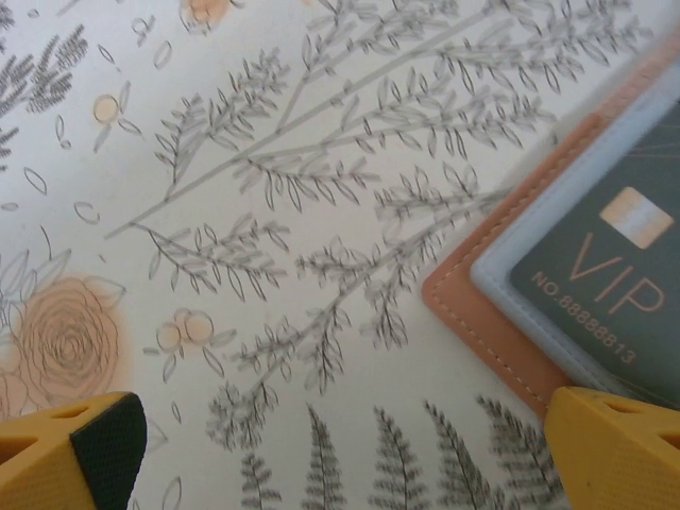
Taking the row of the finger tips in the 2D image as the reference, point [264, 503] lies below it.
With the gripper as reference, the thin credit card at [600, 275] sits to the right.
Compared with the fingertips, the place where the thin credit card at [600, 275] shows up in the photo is higher.
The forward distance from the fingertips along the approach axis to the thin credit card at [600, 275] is 0.9 centimeters.
